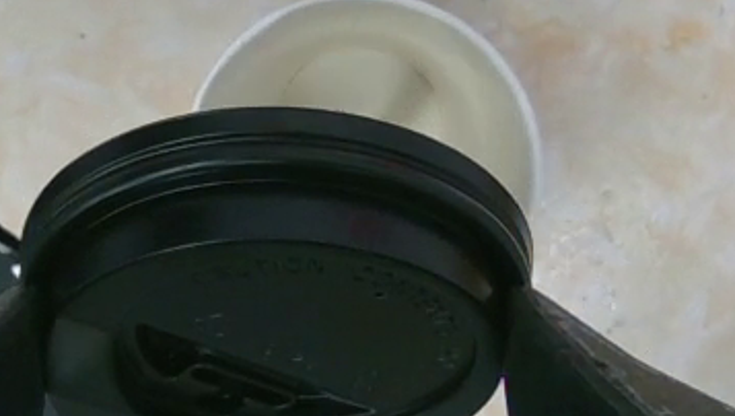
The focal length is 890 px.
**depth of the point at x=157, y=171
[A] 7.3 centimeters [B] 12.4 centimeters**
[B] 12.4 centimeters

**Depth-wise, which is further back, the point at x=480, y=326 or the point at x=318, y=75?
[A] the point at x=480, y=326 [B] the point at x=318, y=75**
[B] the point at x=318, y=75

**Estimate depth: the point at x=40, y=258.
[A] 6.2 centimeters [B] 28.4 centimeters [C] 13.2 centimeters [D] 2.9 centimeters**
[C] 13.2 centimeters

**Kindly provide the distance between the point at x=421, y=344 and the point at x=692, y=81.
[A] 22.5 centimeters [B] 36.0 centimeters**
[A] 22.5 centimeters

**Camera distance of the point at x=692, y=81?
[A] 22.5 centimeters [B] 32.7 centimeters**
[B] 32.7 centimeters

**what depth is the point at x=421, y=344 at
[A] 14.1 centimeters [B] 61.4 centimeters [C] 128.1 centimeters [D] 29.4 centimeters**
[A] 14.1 centimeters

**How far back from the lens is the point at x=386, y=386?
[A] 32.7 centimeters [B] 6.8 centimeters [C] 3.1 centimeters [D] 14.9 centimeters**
[D] 14.9 centimeters

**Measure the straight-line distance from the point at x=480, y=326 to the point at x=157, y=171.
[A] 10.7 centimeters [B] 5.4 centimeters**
[B] 5.4 centimeters

